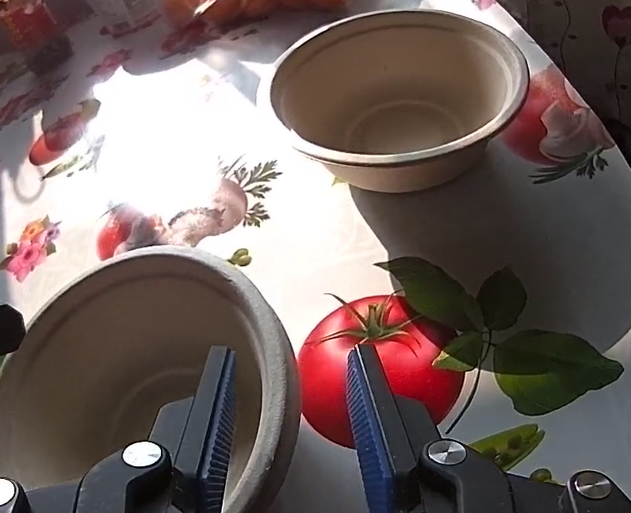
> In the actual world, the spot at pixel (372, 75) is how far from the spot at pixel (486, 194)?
The straight-line distance between the spot at pixel (372, 75) and the spot at pixel (486, 194) is 100 millimetres.
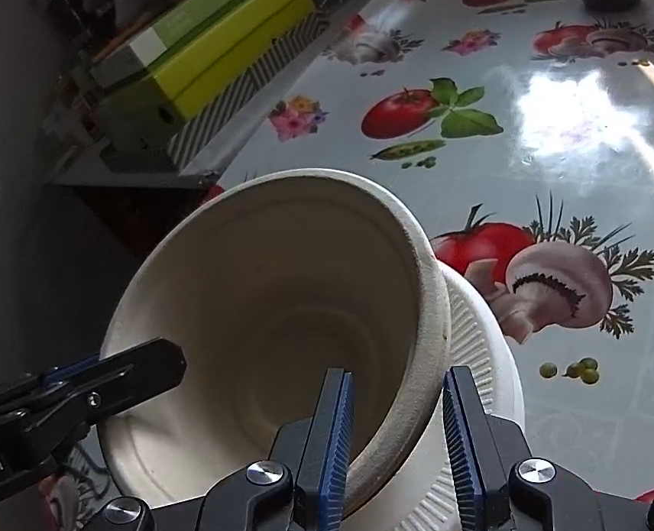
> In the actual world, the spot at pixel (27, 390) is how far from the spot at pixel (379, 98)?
The straight-line distance between the spot at pixel (27, 390) and the spot at pixel (379, 98) is 349 millimetres.
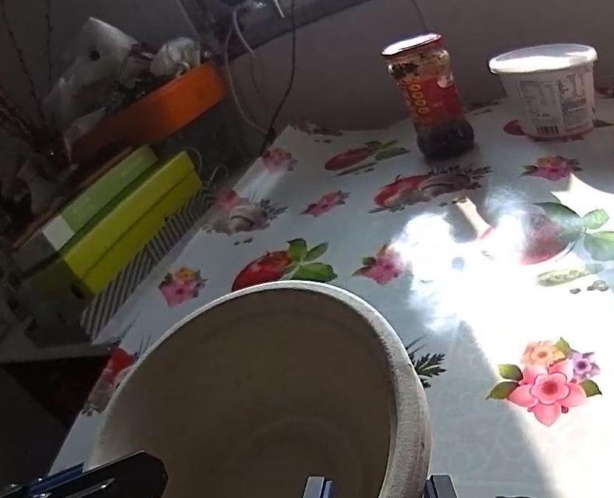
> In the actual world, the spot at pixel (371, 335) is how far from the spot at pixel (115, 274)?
The straight-line distance between the spot at pixel (371, 335) and the spot at pixel (115, 274) is 537 millimetres.
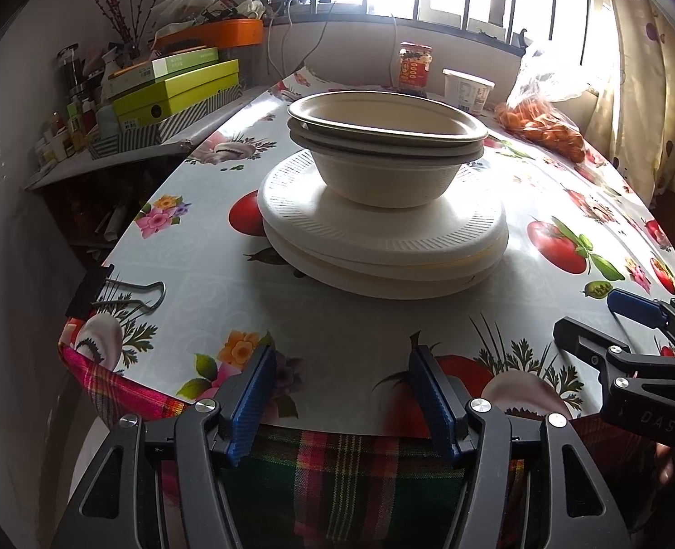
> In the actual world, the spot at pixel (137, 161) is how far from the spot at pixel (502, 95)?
The straight-line distance between the spot at pixel (137, 161) and the spot at pixel (502, 95) is 921 millimetres.
